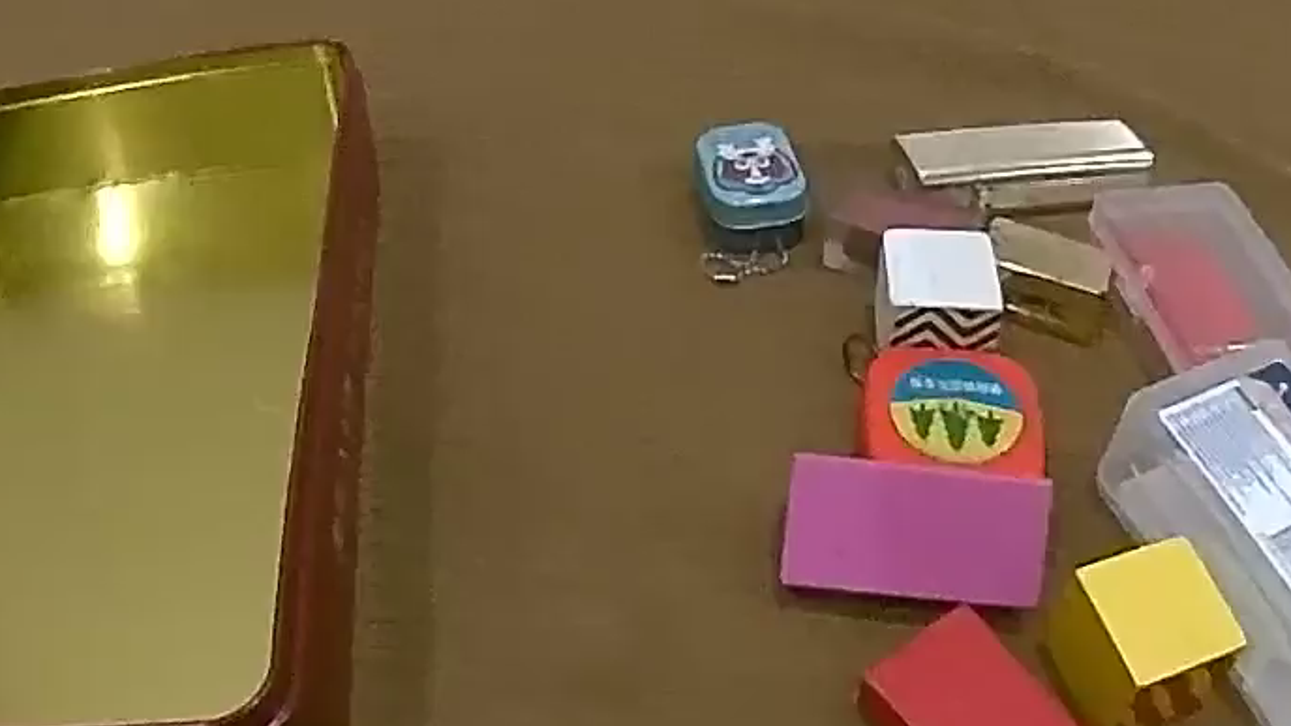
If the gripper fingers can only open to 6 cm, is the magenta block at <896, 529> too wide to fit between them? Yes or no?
no
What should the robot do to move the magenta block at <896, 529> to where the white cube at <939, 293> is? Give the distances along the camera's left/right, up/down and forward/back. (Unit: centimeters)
right by 1.8 cm / up by 5.3 cm / forward by 2.7 cm
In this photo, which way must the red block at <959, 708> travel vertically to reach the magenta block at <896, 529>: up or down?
up
